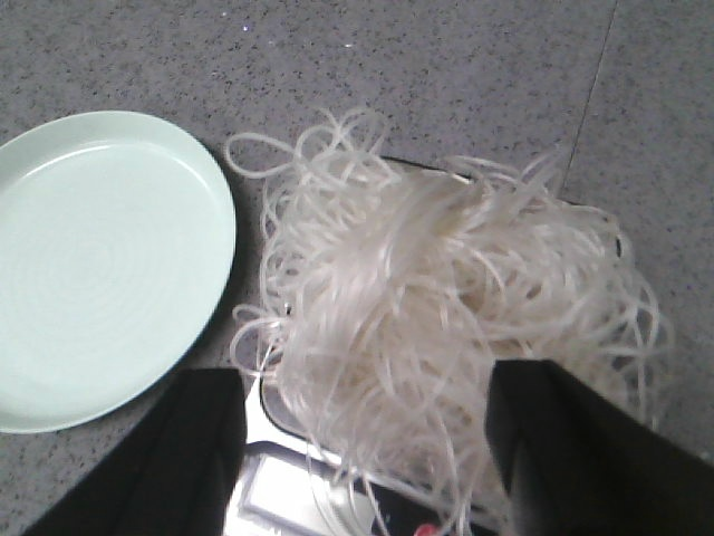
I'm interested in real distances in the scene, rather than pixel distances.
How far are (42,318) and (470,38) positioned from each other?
0.31 m

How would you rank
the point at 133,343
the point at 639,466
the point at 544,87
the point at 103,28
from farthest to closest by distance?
the point at 103,28 → the point at 544,87 → the point at 133,343 → the point at 639,466

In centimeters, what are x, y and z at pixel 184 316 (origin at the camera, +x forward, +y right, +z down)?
(29.3, -9.0, 3.3)

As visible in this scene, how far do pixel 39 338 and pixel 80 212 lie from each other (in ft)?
0.26

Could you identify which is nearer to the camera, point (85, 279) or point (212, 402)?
point (212, 402)

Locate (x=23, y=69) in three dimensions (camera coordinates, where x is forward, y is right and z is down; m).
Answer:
(0.393, -0.233, -0.131)

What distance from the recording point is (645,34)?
0.35 meters

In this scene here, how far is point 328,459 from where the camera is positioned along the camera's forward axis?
0.24m

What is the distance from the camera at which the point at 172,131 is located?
0.33 metres

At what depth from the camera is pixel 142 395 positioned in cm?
28.3

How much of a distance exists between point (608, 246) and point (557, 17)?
0.19 meters

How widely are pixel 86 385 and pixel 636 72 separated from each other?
364 millimetres

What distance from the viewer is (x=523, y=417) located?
0.09m

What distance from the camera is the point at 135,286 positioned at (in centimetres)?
30.7

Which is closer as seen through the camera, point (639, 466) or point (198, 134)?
point (639, 466)

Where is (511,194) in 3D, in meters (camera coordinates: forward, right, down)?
(0.215, 0.062, -0.023)

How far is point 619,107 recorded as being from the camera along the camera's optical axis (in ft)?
1.09

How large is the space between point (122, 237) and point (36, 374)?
8.5 centimetres

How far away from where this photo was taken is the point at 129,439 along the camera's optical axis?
0.283ft

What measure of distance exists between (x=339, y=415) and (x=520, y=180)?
17.7cm

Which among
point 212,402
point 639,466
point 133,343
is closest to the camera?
point 639,466

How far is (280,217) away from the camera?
0.32 metres
